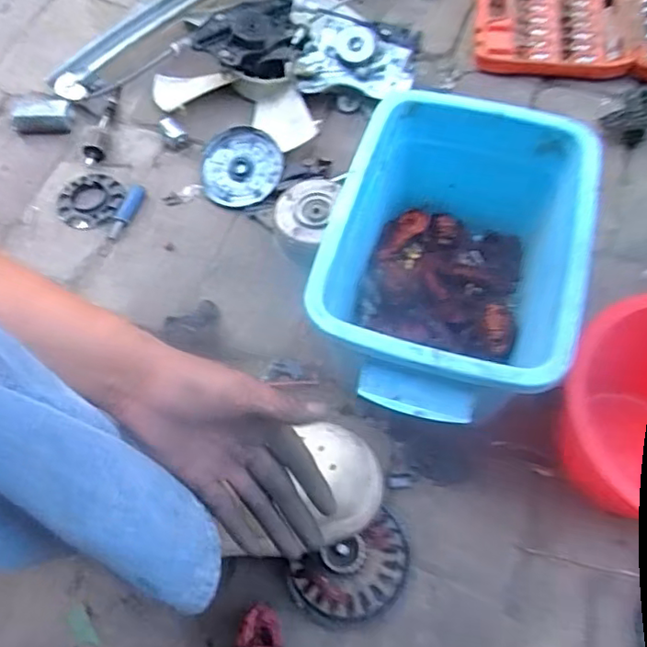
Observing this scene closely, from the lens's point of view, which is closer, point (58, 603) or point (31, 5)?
point (58, 603)

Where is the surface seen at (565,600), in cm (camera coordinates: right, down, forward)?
(19.8, 22.6, 48.7)

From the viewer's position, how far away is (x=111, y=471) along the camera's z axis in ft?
0.962

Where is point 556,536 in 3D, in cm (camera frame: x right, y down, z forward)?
(20.0, 18.3, 51.1)

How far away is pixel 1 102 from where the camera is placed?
2.568 ft

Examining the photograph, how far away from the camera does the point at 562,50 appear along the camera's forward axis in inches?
29.14

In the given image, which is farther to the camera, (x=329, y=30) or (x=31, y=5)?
(x=31, y=5)

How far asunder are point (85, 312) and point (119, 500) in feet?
0.426

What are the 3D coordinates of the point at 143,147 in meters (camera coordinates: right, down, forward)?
(-0.226, -0.221, 0.748)

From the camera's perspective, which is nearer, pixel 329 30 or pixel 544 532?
pixel 544 532

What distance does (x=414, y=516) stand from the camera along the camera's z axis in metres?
0.522

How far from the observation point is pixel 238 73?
29.22 inches

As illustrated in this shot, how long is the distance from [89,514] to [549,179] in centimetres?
48.0

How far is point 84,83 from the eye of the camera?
769 mm

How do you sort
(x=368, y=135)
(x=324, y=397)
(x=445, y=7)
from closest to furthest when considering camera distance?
(x=368, y=135) < (x=324, y=397) < (x=445, y=7)

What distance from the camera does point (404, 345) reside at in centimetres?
41.7

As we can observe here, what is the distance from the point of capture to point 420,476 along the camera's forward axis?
0.535 metres

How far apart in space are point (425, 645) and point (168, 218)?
507 mm

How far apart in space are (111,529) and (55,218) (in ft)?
1.680

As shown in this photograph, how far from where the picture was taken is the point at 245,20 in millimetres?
736

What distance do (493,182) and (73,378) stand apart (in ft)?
1.392

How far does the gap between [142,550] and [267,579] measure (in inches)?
8.79

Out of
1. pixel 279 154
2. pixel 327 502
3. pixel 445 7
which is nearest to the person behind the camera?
pixel 327 502
